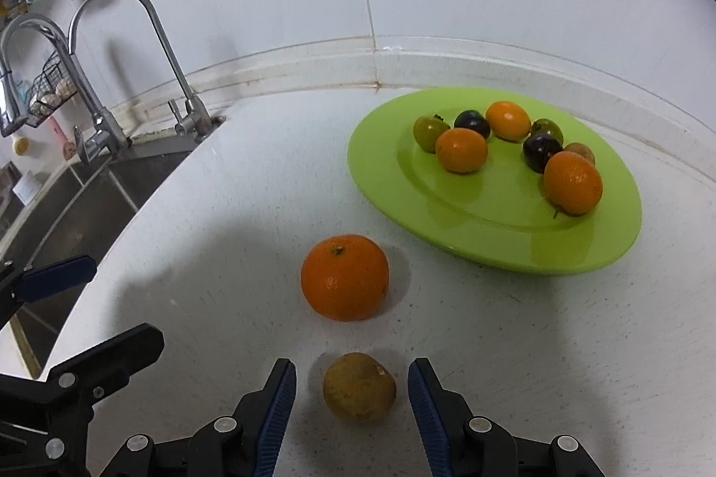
Horizontally in the photo, is the path from the green plate located at (498,234) to the small yellow-brown fruit located at (359,393) to the right or to the left? left
To get to the loose orange located at (345,277), does the small yellow-brown fruit located at (359,393) need to travel up or down in the frame? up
Versus the loose orange located at (345,277), is the green plate located at (498,234) further right or further left in the image? right
which way does the green plate located at (498,234) move in the image to get to the small yellow-brown fruit located at (359,393), up or down? down
Is the small yellow-brown fruit located at (359,393) wider than a width of 0.01 meters? Return a boolean. true
